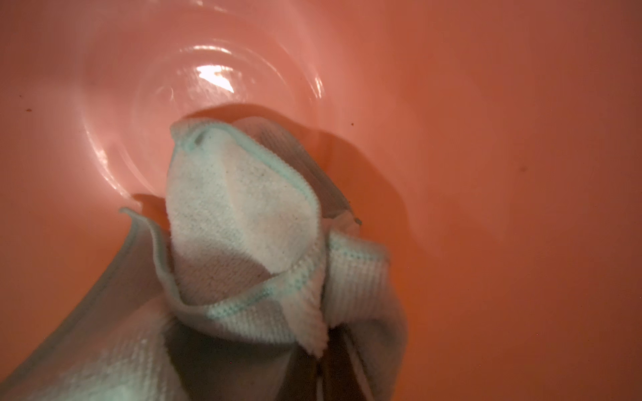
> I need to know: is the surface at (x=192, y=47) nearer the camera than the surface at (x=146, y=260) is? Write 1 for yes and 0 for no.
1
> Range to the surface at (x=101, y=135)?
10.7 centimetres.
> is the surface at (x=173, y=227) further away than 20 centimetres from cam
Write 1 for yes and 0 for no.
0
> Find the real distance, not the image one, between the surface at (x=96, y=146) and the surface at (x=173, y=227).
5.2 centimetres.
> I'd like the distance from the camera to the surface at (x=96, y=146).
10.9 centimetres.
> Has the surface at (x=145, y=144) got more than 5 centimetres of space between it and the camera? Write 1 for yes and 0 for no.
1
